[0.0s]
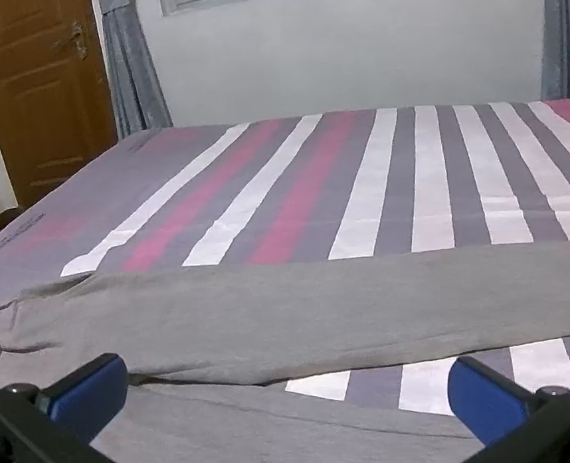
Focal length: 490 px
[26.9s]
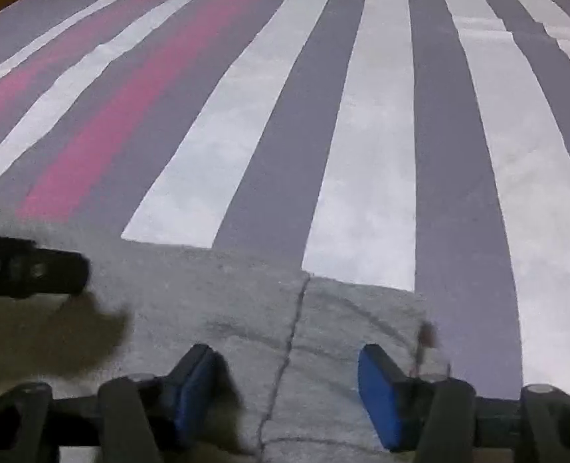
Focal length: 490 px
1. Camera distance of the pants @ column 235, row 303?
Approximately 16.5 cm.
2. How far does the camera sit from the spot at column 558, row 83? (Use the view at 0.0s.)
It's roughly 161.3 cm from the lens.
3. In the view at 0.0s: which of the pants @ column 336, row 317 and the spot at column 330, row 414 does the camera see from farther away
The farther one is the pants @ column 336, row 317.
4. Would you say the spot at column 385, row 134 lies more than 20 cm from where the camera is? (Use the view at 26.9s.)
yes
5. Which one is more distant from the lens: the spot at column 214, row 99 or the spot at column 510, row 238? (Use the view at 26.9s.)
The spot at column 214, row 99, I'd say.
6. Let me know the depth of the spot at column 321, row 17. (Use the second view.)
Approximately 51.3 cm.
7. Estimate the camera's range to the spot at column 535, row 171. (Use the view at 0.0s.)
Close to 75.3 cm.
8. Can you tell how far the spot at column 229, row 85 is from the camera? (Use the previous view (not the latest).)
204.7 cm, roughly.
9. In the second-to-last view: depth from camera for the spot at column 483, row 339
Approximately 43.0 cm.
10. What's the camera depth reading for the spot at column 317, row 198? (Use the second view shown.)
Around 27.1 cm.
